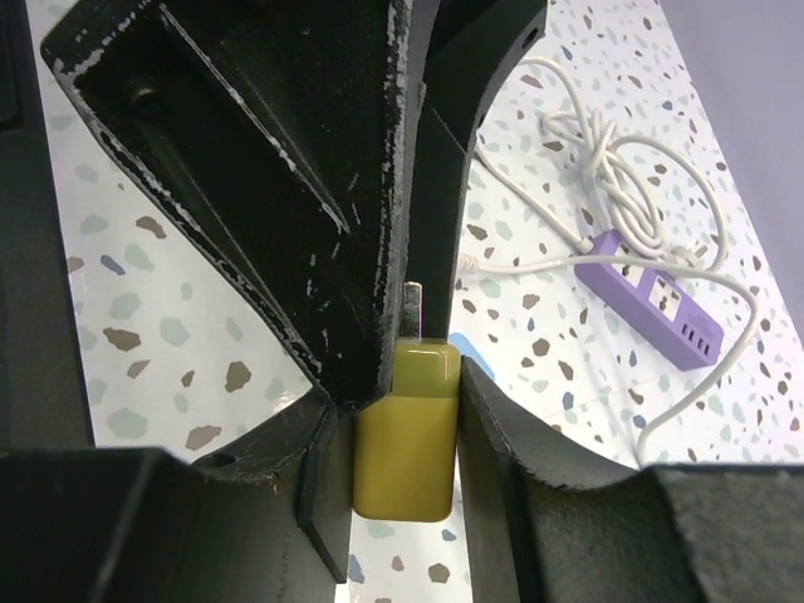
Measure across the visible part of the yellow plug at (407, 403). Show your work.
Real size ≈ 4.5 cm
Opposite edges: (400, 520), (411, 339)
Size in pixels = √((411 - 400)² + (520 - 339)²) = 181 px
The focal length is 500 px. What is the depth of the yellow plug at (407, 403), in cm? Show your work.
Distance from the camera = focal length · real size / size in pixels = 500 · 4.5 / 181 = 12.4 cm
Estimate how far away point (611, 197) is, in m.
0.441
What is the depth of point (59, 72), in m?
0.083
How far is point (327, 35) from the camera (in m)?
0.087
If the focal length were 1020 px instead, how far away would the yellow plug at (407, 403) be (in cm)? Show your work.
Distance from the camera = focal length · real size / size in pixels = 1020 · 4.5 / 181 = 25.4 cm
